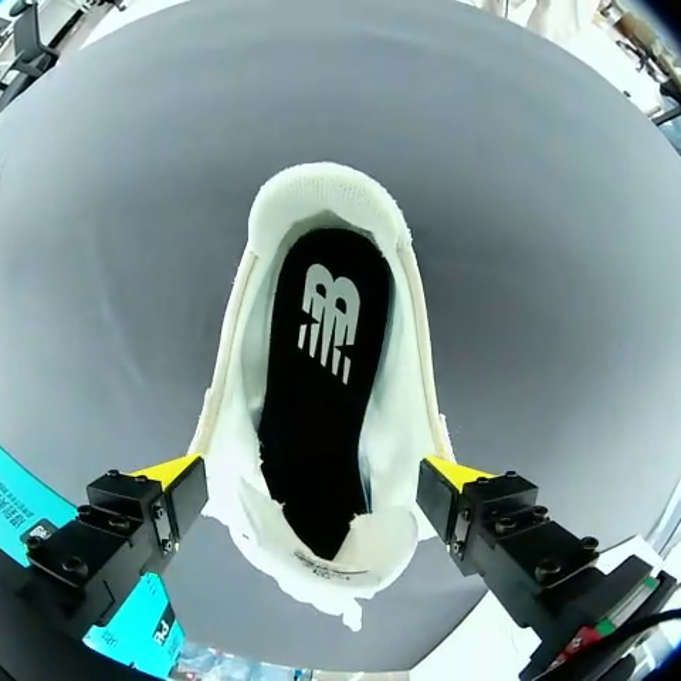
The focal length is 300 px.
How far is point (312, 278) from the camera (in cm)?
15.1
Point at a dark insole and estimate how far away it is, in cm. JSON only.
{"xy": [334, 291], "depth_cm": 15.1}
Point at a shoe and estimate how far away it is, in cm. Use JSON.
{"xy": [349, 393], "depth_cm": 15.9}
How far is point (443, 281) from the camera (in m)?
0.181
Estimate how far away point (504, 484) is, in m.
0.067
